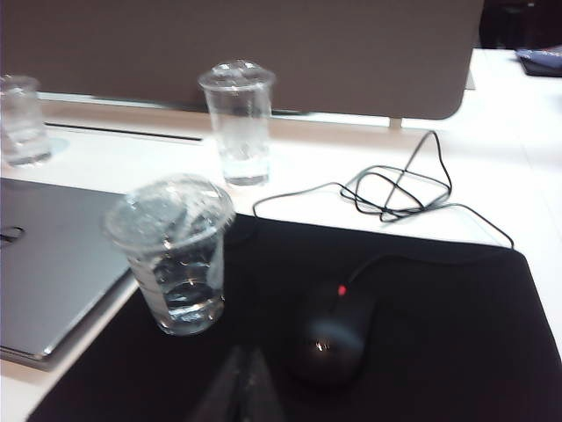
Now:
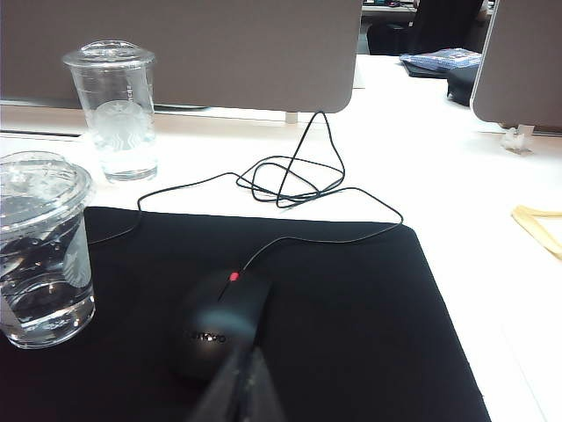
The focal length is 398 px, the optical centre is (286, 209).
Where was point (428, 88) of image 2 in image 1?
[548, 91]
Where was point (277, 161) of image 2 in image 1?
[381, 171]
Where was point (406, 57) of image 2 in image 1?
[523, 52]
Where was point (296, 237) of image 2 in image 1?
[399, 254]
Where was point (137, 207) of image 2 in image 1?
[253, 213]
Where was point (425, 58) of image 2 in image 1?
[545, 54]
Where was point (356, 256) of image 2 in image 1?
[462, 279]
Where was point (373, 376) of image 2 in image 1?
[475, 404]
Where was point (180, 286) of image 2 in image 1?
[292, 292]
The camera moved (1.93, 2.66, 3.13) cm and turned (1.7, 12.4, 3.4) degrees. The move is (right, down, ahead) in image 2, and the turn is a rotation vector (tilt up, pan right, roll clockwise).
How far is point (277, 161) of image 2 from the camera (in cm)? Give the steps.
In image 1: (381, 171)
Lens distortion: small
Without the rotation = (381, 171) rotated by (-1.7, -12.4, -3.4) degrees = (291, 181)
Parallax in y = 181 - 161 = 20 px
Pixels from centre = 181 - 209 = -28 px
Depth = (focal length × move down - pixels from centre × move ahead) / parallax = (398 × 2.66 - (-28) × 3.13) / 20 = (1058.68 - (-87.64)) / 20 = 1146.32 / 20 = 57.3 cm
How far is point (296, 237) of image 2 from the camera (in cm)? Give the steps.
In image 1: (399, 254)
Lens distortion: small
Without the rotation = (399, 254) rotated by (-1.7, -12.4, -3.4) degrees = (313, 260)
Parallax in y = 260 - 237 = 23 px
Pixels from centre = 260 - 209 = 51 px
Depth = (focal length × move down - pixels from centre × move ahead) / parallax = (398 × 2.66 - 51 × 3.13) / 23 = (1058.68 - 159.63) / 23 = 899.05 / 23 = 39.1 cm
